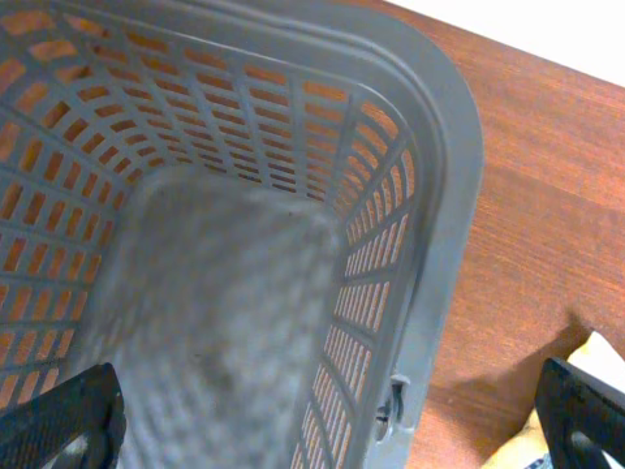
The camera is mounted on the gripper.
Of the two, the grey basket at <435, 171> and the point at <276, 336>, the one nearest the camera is the grey basket at <435, 171>.
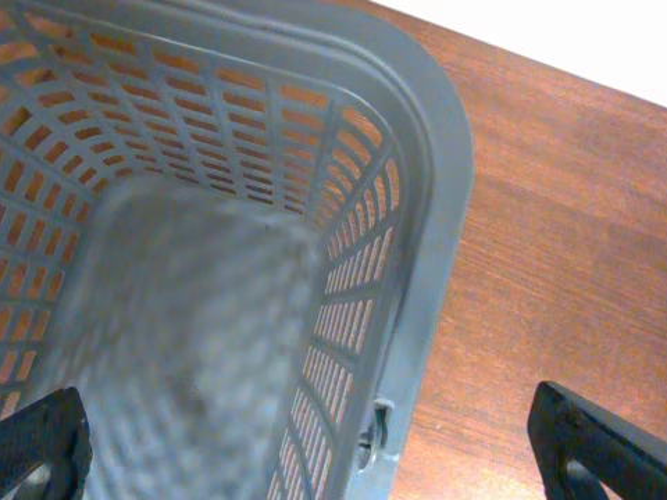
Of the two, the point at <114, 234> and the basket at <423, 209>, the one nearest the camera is the basket at <423, 209>.
